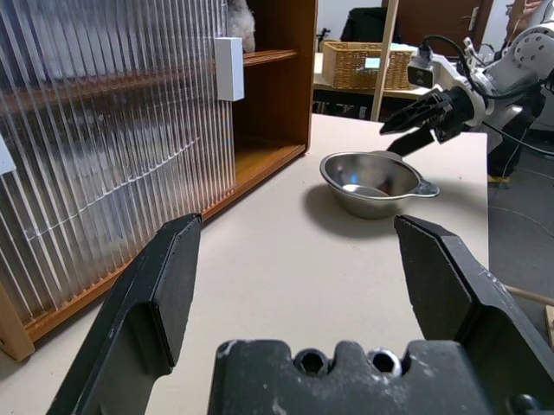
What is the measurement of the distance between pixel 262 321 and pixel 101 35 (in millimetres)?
235

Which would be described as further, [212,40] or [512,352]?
[212,40]

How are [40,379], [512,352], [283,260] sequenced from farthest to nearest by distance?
[283,260] > [40,379] > [512,352]

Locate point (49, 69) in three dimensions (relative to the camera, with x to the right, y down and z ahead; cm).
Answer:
(-14.1, -8.8, 21.0)

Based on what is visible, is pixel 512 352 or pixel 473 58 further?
pixel 473 58

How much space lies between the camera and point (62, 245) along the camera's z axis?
9.65 inches

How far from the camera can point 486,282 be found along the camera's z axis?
0.073m

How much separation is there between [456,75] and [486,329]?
1.471 ft

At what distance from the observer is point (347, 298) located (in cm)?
28.0

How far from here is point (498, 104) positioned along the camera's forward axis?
42.2cm

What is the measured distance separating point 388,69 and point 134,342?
1205 mm

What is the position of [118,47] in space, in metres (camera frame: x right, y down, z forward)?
(-0.115, -0.119, 0.245)

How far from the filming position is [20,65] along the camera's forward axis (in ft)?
0.643

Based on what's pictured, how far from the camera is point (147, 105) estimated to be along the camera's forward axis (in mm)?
278

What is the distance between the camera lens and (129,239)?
0.966 feet

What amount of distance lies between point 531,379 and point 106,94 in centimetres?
27.6

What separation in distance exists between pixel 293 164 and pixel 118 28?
1.105 feet

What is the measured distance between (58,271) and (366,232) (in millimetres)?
287

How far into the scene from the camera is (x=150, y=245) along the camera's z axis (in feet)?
0.274

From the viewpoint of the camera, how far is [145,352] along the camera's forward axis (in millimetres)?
72

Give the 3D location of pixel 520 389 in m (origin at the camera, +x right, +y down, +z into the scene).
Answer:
(0.046, 0.034, 0.063)

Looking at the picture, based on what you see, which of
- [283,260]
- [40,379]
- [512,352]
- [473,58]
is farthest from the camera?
[473,58]

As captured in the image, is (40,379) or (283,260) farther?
(283,260)
